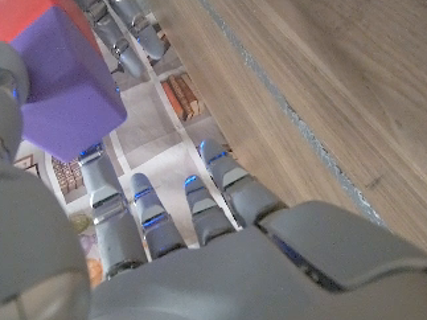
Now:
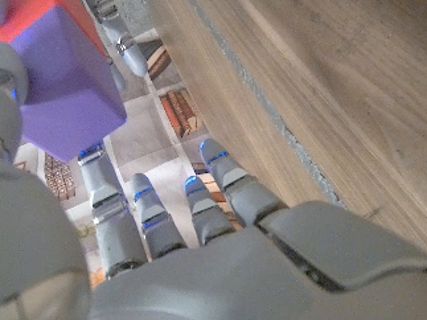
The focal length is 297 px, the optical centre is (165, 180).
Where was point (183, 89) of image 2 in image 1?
[183, 73]
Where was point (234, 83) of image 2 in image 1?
[236, 65]
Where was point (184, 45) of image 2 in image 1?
[183, 29]
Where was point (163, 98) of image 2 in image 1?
[164, 83]
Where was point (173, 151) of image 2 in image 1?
[177, 136]
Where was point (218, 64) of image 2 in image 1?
[219, 46]
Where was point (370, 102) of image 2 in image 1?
[369, 76]
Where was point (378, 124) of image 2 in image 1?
[377, 98]
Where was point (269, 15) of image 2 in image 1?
out of view
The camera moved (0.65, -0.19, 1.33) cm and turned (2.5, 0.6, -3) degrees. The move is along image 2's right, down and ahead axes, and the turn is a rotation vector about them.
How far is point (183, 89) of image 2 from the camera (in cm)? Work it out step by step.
Match in image 1: (183, 73)
Lens distortion: small, but non-square pixels can throw off triangulation
Depth by eye: about 75.5 cm
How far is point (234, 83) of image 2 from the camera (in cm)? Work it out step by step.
Match in image 1: (236, 65)
Lens distortion: small, but non-square pixels can throw off triangulation
Depth by eye: about 41.4 cm
